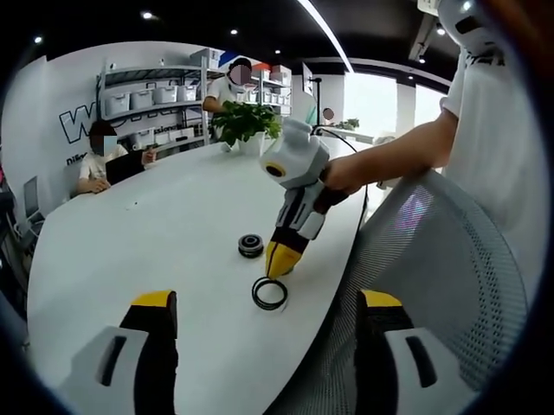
Query: Give me the range from the camera to the surface at (181, 350). (in metres) Use a full sentence.
Result: The surface at (181, 350) is at a depth of 0.147 m.
Query: how far is the surface at (305, 316) from the surface at (286, 132) in real life
(in metres) Use a full sentence.
Result: The Euclidean distance from the surface at (286, 132) to the surface at (305, 316) measures 0.225 m.
Query: How much distance separates the camera from the surface at (253, 111) (metres)? Use a full sentence.
Result: From the viewpoint of this photo, the surface at (253, 111) is 0.817 m away.
Query: From the camera's point of view, how much farther is the surface at (193, 145) than the surface at (286, 132) (metres)? Use a full sentence.
Result: Taking the surface at (286, 132) as the reference, the surface at (193, 145) is farther away by 2.466 m.
Query: Give me the range from the camera to the surface at (167, 99). (in metres) Use a full sentence.
Result: The estimated depth of the surface at (167, 99) from the camera is 1.685 m.
Query: From the camera, how far is the surface at (419, 252) (metres)? Use a full sentence.
Result: The image puts the surface at (419, 252) at a depth of 0.170 m.
Query: Under 0.098 m from the camera, the surface at (305, 316)? (yes/no)
Result: no
